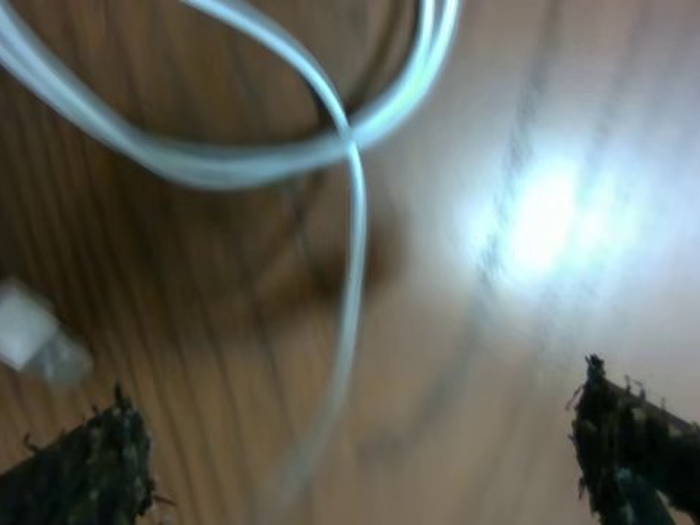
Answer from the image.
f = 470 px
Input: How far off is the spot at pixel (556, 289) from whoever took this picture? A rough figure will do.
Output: About 14 cm.
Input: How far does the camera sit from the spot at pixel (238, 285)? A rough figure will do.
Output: About 13 cm.
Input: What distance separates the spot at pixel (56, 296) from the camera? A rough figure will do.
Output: About 12 cm.
